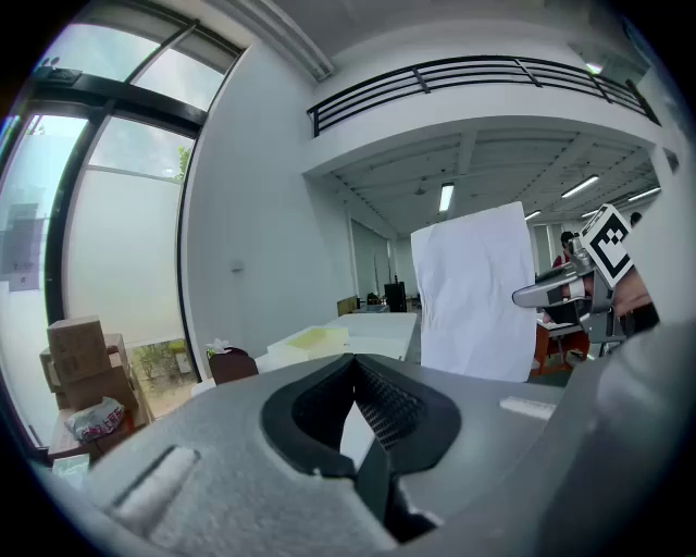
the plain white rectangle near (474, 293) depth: 23.1 centimeters
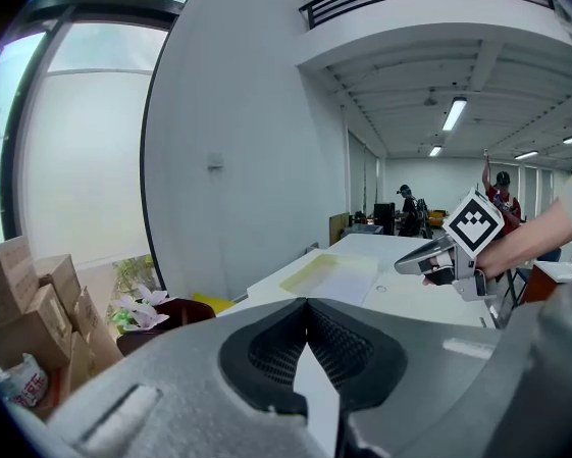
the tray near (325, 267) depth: 49.5 centimeters
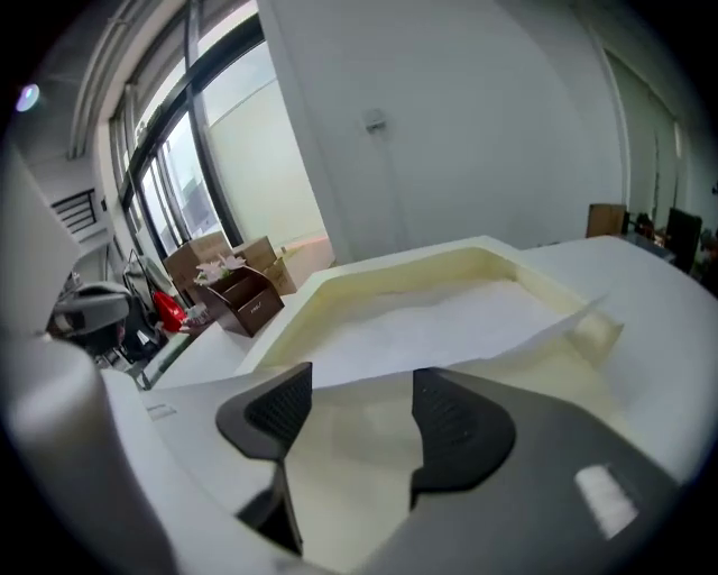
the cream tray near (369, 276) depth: 24.0 centimeters
